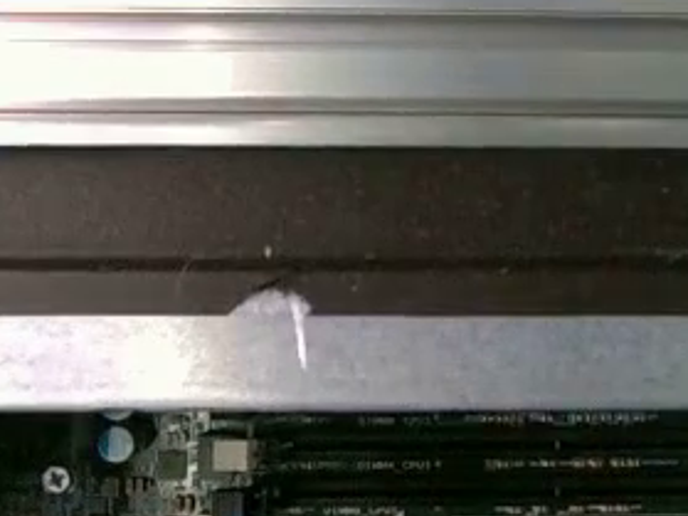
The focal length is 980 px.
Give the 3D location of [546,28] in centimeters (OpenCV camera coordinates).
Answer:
(5.2, -5.9, 24.8)

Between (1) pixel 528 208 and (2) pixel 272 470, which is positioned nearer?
(1) pixel 528 208

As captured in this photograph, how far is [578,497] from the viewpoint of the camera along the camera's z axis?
0.211 metres

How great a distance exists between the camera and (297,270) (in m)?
0.070

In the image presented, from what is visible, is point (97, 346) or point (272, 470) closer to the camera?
point (97, 346)

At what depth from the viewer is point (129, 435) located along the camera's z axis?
0.215 meters

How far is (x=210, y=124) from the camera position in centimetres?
26.1

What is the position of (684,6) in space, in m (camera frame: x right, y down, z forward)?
(0.087, -0.064, 0.240)

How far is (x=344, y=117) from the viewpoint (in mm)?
257

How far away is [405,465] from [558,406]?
0.151m

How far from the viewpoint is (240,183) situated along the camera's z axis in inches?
2.71

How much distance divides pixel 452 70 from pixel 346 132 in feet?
0.105

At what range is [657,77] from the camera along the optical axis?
0.807 feet

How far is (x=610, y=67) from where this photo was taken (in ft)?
0.811

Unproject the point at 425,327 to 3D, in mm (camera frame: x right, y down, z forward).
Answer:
(6, 5, 69)

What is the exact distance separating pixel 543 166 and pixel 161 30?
20.7 centimetres

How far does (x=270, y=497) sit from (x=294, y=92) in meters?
0.104

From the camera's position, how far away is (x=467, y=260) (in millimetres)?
68

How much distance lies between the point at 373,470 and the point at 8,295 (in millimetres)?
154

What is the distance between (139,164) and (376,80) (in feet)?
0.624
